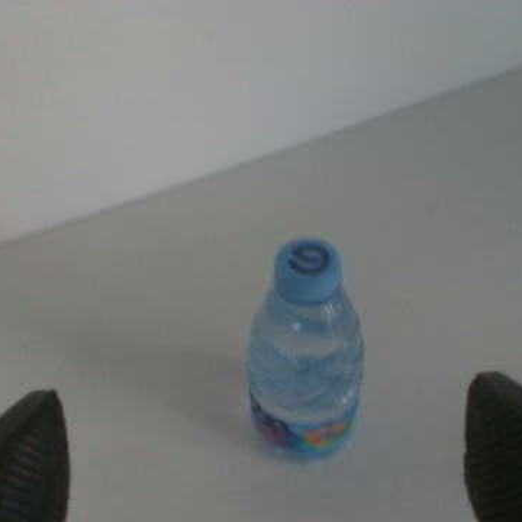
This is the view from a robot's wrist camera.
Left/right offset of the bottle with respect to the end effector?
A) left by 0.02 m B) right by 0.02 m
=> B
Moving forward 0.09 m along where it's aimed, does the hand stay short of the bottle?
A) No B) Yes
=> B
